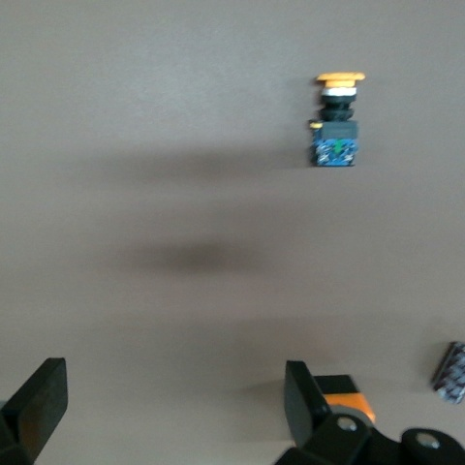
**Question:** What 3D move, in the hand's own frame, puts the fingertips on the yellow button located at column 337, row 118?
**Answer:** The gripper should go 13.0 centimetres right, 14.1 centimetres up and 18.1 centimetres forward.

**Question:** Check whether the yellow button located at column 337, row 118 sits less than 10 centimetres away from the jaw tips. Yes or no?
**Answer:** No

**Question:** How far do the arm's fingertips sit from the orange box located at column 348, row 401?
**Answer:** Something like 30.8 centimetres.

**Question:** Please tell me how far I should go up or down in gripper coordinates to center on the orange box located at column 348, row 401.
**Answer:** The gripper's vertical error to the orange box located at column 348, row 401, expressed in its own frame, is 14.5 centimetres down.

